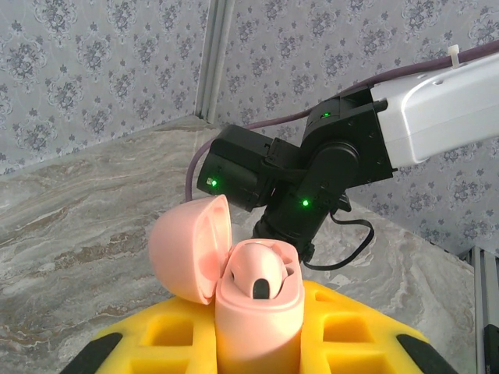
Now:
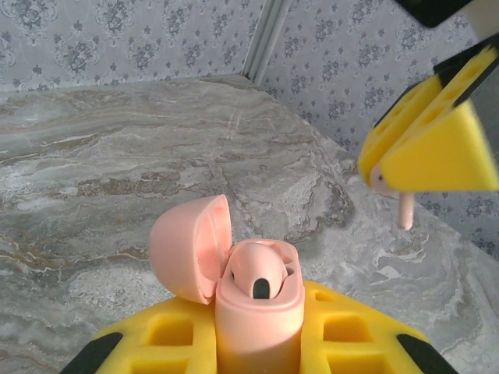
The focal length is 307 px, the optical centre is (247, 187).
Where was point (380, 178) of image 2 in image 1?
moved
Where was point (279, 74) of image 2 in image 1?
[229, 109]
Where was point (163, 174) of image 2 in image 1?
[129, 232]
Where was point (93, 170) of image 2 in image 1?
[66, 242]
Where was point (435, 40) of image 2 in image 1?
[351, 67]
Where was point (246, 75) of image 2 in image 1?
[199, 114]
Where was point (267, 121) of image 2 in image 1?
hidden
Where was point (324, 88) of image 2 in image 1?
[270, 116]
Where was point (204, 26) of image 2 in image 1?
[150, 83]
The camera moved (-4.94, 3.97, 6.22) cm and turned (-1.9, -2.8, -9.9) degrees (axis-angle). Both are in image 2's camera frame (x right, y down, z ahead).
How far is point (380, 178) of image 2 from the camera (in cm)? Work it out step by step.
Match in image 1: it moved, so can't triangulate
Depth by eye ≈ 11.4 cm
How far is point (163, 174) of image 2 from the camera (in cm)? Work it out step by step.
Match in image 1: (129, 232)
Lens distortion: small
Corrected for the turn = (129, 232) rotated by (1.9, 2.8, 9.9) degrees = (141, 202)
Shift in y = 202 − 174 = 28 px
Pixels from centre = 202 − 187 = 15 px
Depth = (focal length × move down − pixels from centre × move ahead) ÷ shift = (307 × 3.97 − 15 × 6.22) ÷ 28 = (1218.79 − 93.3) ÷ 28 = 1125.49 ÷ 28 = 40.2 cm
